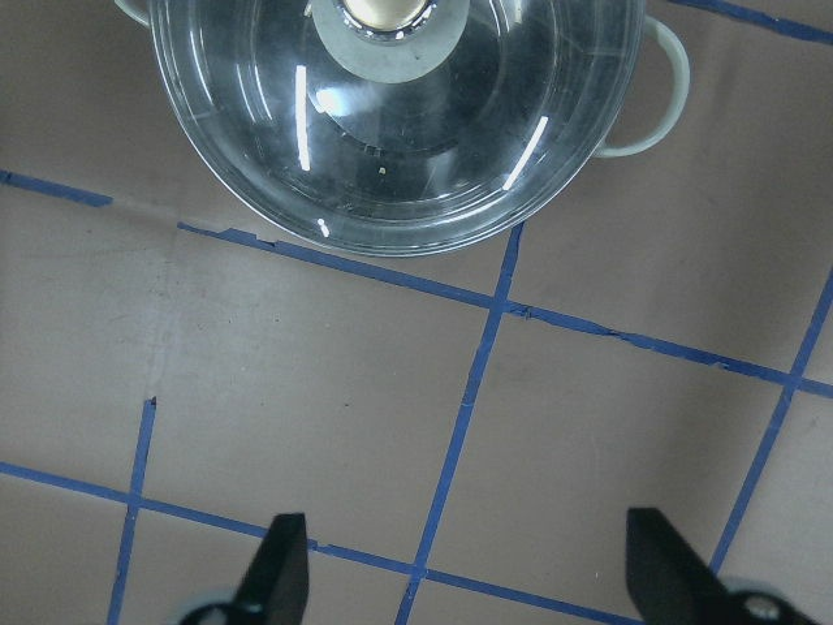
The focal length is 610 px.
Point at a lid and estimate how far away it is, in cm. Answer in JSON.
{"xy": [391, 143], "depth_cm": 40.0}
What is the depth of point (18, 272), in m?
0.465
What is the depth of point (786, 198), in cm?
43.6
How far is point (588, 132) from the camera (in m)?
0.308
